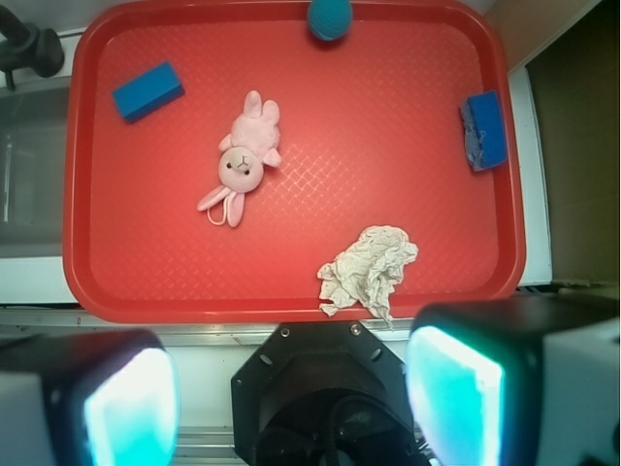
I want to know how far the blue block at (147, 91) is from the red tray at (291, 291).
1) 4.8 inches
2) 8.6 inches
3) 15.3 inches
2) 8.6 inches
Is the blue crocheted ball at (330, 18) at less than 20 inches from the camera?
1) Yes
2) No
1) Yes
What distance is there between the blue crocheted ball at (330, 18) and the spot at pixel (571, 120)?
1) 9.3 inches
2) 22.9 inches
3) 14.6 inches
1) 9.3 inches
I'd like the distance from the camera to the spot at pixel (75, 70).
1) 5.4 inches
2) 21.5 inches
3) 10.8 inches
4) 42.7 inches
3) 10.8 inches
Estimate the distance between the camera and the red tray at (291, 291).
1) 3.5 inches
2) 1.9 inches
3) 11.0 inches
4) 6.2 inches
3) 11.0 inches
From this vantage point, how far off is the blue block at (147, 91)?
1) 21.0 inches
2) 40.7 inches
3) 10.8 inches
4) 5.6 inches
3) 10.8 inches
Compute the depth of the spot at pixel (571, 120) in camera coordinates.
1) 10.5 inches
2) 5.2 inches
1) 10.5 inches
